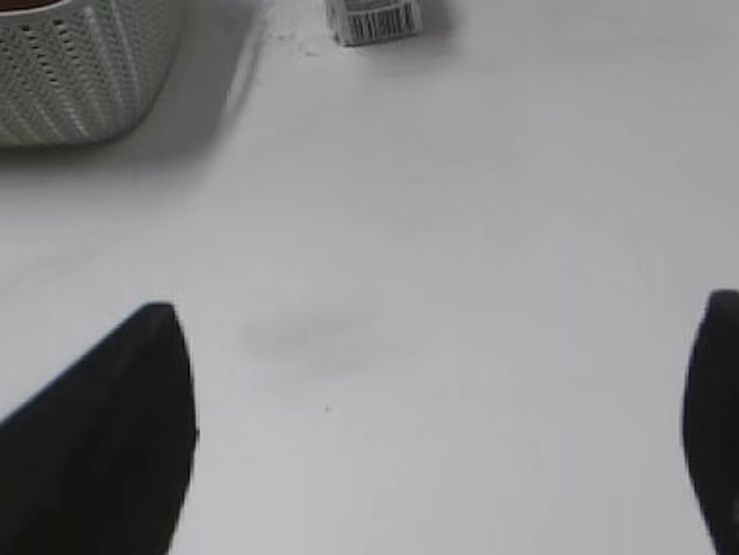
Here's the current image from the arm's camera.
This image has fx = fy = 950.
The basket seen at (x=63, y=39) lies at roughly 14.7 inches from the camera.
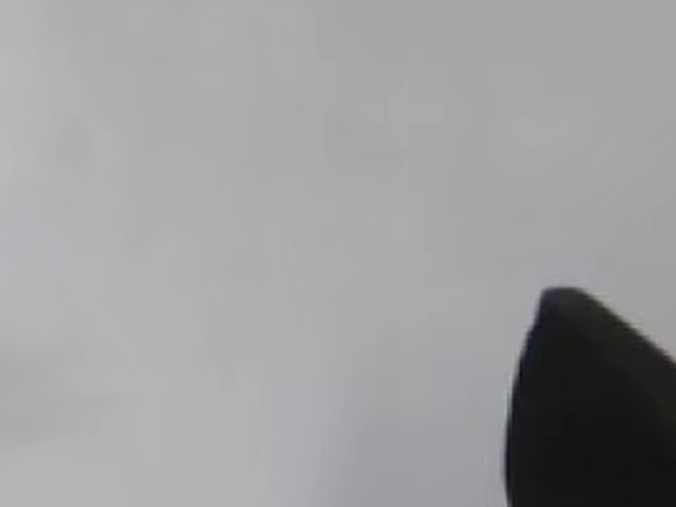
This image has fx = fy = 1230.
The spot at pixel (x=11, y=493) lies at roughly 15.3 inches from the camera.
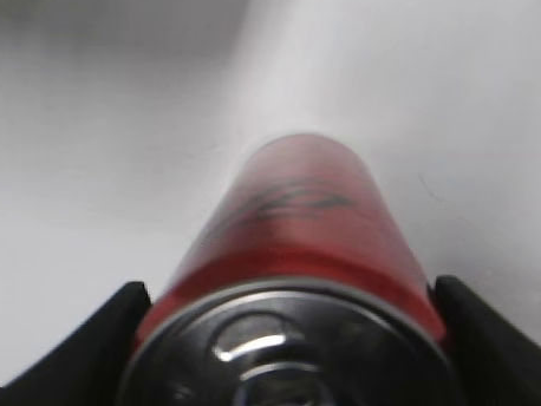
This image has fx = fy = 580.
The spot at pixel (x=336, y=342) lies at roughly 3.2 inches from the camera.
